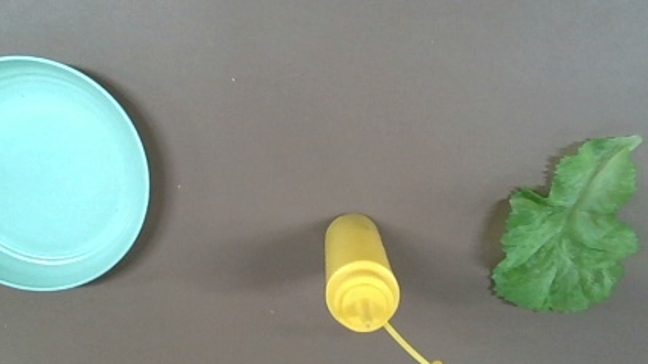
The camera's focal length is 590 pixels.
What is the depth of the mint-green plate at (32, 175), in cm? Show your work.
Physical span ≈ 19.8 cm
Edge pixels: (30, 58), (30, 290)
Apparent span = 290 − 58 = 232 px
Distance = focal length × physical span / apparent span = 590 × 19.8 / 232 = 50.4 cm
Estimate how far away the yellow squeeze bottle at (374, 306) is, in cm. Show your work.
Physical span ≈ 4.1 cm
Edge pixels: (341, 323), (399, 295)
Apparent span = √((399 − 341)² + (323 − 295)²) = 64 px
Distance = focal length × physical span / apparent span = 590 × 4.1 / 64 = 37.8 cm
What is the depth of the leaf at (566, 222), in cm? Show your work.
Physical span ≈ 13.8 cm
Edge pixels: (564, 311), (568, 157)
Apparent span = √((568 − 564)² + (311 − 157)²) = 154 px
Distance = focal length × physical span / apparent span = 590 × 13.8 / 154 = 52.9 cm
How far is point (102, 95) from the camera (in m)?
0.471
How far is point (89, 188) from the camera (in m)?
0.507
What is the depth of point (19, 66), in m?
0.471
